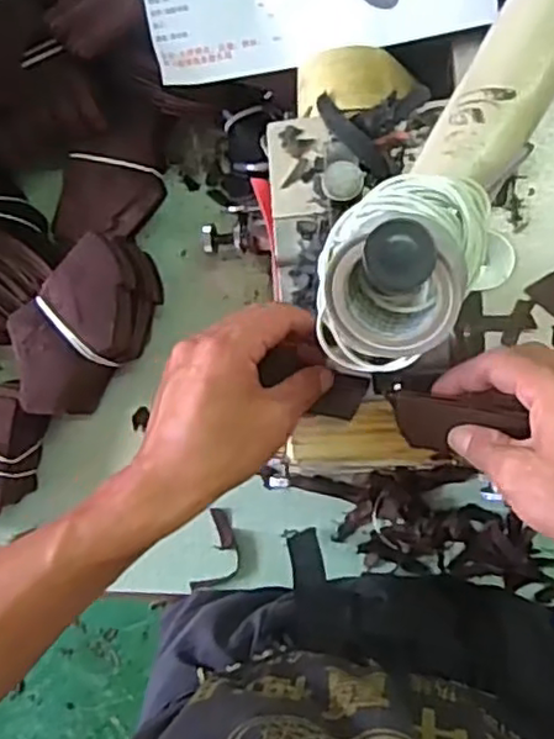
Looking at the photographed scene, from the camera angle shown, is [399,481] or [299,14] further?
[399,481]

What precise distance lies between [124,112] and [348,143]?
0.19 m

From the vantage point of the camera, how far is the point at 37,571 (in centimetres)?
35.7

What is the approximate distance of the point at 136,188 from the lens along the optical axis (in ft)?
1.88

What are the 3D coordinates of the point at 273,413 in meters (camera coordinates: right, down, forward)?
(-0.002, 0.023, 0.395)

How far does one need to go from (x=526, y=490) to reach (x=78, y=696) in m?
1.37

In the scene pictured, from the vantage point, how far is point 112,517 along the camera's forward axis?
368mm

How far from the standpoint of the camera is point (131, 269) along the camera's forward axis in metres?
0.56

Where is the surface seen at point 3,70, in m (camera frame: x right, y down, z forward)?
(-0.192, -0.208, 0.527)

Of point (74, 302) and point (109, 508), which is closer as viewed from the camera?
point (109, 508)

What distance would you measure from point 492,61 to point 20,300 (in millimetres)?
382

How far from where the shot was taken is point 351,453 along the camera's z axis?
1.555ft

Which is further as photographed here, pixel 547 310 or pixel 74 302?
pixel 74 302

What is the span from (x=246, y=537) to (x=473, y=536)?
179 millimetres

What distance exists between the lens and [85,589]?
369mm

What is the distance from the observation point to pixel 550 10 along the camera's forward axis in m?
0.33

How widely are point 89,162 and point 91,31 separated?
0.327ft

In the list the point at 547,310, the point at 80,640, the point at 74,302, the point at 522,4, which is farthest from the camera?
the point at 80,640

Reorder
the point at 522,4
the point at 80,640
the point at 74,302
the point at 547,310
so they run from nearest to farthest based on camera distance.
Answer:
the point at 522,4, the point at 547,310, the point at 74,302, the point at 80,640

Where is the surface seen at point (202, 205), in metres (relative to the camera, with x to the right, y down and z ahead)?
(-0.061, -0.133, 0.615)

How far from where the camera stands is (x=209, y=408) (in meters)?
0.38

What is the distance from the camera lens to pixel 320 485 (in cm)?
59.3

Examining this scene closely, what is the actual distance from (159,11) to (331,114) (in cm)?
12.6
